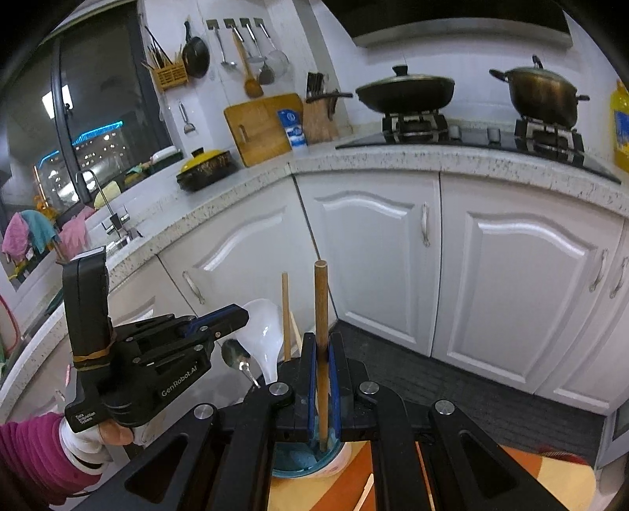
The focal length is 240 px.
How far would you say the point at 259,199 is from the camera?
0.65 meters

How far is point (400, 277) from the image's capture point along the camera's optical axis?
2.228 feet

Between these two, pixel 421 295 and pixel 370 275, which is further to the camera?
pixel 370 275

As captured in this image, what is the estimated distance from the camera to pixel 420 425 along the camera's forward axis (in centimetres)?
6.0

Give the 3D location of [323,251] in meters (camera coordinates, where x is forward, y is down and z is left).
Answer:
(0.862, -0.100, -0.024)

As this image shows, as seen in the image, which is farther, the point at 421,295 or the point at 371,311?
the point at 371,311

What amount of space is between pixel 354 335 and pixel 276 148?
0.88m

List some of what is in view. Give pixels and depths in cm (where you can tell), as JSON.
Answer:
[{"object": "blue cup", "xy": [305, 458]}, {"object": "wooden stick", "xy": [321, 315]}, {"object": "white spoon", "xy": [264, 334], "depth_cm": 22.5}]

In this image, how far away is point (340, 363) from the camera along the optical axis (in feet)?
0.31

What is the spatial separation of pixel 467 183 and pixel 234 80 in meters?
0.94

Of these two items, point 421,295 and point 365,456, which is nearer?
point 365,456

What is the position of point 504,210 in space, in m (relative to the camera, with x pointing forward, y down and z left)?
(0.359, -0.138, -0.371)

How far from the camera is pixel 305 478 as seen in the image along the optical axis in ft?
0.80

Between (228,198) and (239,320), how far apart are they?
0.45 m

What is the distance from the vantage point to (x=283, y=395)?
75 mm

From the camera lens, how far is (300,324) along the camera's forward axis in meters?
0.93

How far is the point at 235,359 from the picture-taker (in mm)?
231

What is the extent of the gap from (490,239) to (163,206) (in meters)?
1.18
